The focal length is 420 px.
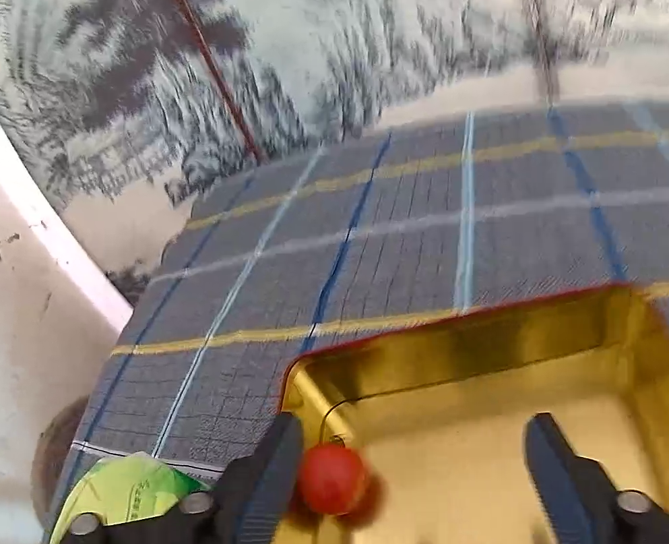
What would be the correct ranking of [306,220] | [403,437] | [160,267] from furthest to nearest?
[160,267] → [306,220] → [403,437]

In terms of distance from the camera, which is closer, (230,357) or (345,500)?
(345,500)

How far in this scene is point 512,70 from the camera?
1.815 ft

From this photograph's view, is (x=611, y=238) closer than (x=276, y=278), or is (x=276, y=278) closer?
(x=611, y=238)

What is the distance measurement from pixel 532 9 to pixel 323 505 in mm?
666

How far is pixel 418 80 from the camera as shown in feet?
1.922

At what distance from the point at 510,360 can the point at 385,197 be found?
233mm

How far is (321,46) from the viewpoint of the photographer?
563 millimetres

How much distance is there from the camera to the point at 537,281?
0.238 metres

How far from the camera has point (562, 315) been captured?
6.69 inches

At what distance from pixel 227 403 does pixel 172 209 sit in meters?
0.587

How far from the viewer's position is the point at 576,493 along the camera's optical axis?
0.214 feet

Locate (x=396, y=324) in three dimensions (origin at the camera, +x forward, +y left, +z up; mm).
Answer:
(259, -39, -33)

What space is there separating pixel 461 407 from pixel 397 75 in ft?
1.767

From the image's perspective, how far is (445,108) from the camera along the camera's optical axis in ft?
1.995

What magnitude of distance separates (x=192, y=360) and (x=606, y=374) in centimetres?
29.5

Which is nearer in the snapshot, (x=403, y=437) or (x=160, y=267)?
(x=403, y=437)

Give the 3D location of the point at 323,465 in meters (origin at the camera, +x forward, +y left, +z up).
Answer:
(0.169, 0.007, -0.084)

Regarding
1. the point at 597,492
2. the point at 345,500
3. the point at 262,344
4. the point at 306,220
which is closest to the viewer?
the point at 597,492

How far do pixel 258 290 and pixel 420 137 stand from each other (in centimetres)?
27.4

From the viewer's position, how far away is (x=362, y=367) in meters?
0.205

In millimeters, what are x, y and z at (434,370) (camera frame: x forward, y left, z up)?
(204, -50, -50)

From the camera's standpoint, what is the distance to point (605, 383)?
16.7 centimetres
